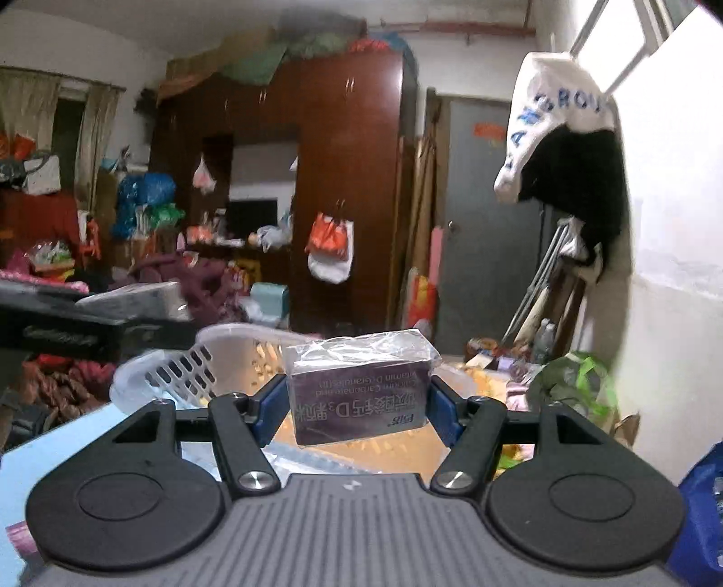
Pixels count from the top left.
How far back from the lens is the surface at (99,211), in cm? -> 271.0 centimetres.
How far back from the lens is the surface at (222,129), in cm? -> 257.7 centimetres.
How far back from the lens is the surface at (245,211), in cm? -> 293.2 centimetres.
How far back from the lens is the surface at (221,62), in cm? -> 244.1 centimetres.
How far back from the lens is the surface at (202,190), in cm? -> 289.6 centimetres.
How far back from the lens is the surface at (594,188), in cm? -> 86.2 centimetres.
